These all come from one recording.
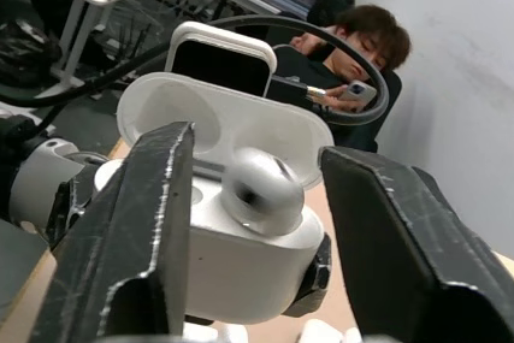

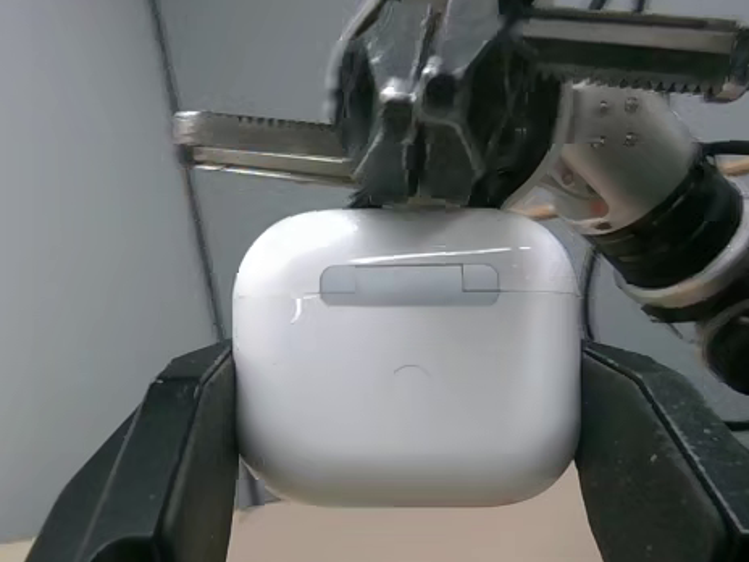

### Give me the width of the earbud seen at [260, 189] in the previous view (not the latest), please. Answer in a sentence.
The span of the earbud seen at [260, 189] in the previous view (not the latest) from edge to edge is 0.028 metres.

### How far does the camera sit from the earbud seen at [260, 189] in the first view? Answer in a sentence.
The estimated depth of the earbud seen at [260, 189] in the first view from the camera is 0.130 metres.

